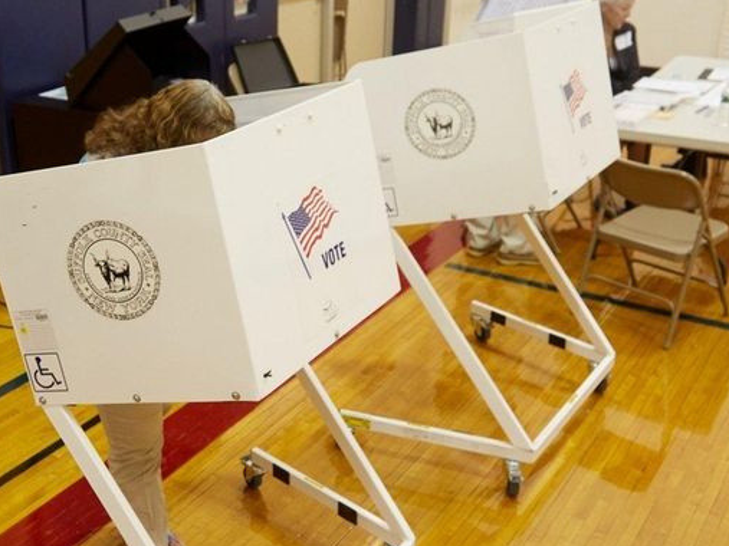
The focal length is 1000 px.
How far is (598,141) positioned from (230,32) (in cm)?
274

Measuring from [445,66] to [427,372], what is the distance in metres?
1.37

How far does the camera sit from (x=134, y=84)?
4.16m

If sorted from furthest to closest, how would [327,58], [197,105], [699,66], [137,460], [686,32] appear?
[686,32] → [327,58] → [699,66] → [137,460] → [197,105]

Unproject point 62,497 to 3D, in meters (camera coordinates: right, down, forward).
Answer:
(-0.92, 0.68, 3.07)

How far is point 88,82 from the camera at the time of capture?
4167 millimetres

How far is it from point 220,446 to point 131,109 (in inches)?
59.3

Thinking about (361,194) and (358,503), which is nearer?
(361,194)

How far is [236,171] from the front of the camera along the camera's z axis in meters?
1.93

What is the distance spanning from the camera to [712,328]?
4309mm

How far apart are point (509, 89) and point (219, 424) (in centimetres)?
151

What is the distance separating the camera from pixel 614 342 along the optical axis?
13.7 feet

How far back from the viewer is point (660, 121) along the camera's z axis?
15.6 ft

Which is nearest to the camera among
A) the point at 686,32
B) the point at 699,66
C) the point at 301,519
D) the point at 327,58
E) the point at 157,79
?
the point at 301,519

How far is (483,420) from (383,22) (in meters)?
4.86

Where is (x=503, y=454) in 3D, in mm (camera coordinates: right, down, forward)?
(446, 581, 3190)

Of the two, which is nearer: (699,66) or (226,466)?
(226,466)

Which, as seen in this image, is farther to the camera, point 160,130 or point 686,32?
point 686,32

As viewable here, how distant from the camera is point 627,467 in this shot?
130 inches

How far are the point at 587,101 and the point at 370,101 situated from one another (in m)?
0.77

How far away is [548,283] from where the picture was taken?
15.4 feet

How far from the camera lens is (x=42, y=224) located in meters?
2.02

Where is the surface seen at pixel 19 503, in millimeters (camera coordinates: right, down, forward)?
(-1038, 694, 3040)
